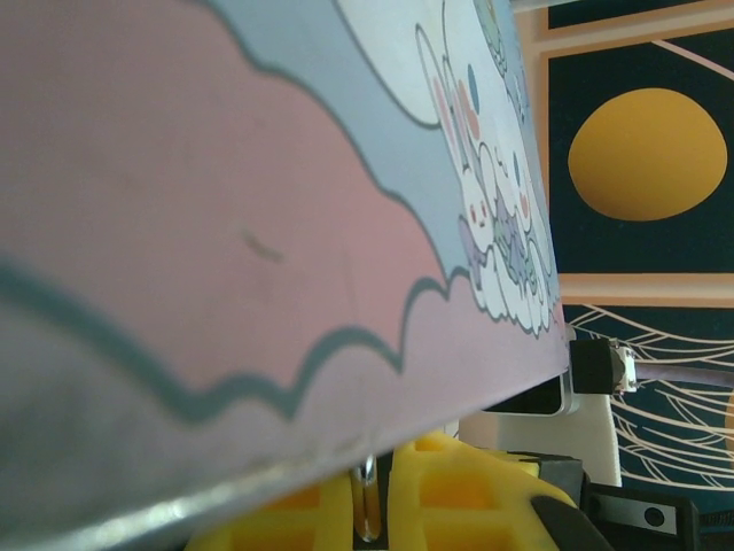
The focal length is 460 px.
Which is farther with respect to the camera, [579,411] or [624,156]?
[624,156]

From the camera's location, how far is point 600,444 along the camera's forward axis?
0.182 meters

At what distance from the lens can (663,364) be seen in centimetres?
56.2

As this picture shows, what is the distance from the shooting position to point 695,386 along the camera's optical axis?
548 millimetres

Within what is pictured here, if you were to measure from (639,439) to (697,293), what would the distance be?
0.195 meters

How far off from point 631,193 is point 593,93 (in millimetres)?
149

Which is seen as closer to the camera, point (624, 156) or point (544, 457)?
point (544, 457)

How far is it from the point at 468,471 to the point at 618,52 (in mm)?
714

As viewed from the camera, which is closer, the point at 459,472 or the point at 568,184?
the point at 459,472

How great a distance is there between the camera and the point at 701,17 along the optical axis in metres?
0.576

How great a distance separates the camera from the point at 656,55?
1.942ft

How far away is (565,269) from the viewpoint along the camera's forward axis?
24.05 inches

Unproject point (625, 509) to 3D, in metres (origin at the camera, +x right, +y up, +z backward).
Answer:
(0.092, -0.082, -0.159)

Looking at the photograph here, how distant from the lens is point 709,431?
0.540 metres

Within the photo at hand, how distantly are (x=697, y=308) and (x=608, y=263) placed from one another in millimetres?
114

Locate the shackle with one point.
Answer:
(367, 511)

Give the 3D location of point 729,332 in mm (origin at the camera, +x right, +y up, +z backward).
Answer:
(440, -65, -540)

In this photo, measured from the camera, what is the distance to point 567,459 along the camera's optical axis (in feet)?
0.474
